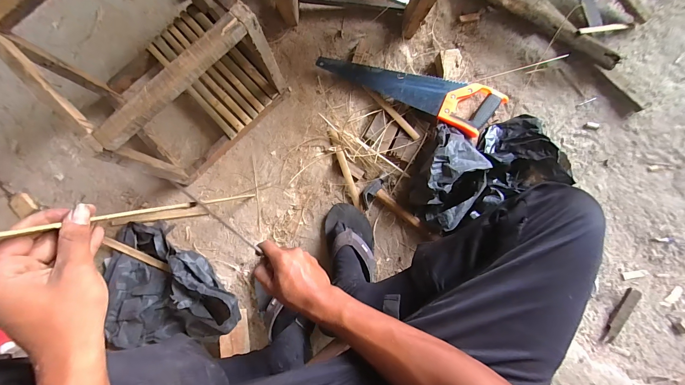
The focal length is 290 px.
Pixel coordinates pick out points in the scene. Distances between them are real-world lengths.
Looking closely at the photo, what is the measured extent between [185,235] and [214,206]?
0.09 m

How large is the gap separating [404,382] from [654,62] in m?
1.00

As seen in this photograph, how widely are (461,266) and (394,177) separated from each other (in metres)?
0.29

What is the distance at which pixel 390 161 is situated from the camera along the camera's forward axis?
70.3 centimetres

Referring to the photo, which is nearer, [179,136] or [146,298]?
[146,298]

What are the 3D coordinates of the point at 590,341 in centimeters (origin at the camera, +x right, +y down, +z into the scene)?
(56.5, 33.9, 66.8)

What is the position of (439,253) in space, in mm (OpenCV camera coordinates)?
(164, 104, 498)

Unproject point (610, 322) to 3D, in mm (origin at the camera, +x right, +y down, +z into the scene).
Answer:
(618, 300, 677)

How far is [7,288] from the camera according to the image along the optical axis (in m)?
0.22

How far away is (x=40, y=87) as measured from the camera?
439 millimetres

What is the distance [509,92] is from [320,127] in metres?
0.48

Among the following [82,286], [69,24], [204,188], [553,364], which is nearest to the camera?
[82,286]

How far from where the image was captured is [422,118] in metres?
0.71

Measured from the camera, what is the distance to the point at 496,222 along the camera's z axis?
18.10 inches

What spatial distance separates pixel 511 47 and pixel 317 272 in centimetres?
75.5

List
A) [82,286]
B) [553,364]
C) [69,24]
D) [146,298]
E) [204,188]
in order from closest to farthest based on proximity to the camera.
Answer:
[82,286]
[553,364]
[146,298]
[204,188]
[69,24]

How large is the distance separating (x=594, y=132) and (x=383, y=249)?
0.59 meters

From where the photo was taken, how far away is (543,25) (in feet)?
2.27

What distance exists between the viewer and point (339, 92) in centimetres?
69.9

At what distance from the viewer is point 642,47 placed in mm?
735

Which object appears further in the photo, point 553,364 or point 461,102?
point 461,102

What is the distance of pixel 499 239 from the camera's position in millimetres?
446

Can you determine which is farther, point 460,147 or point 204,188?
point 204,188
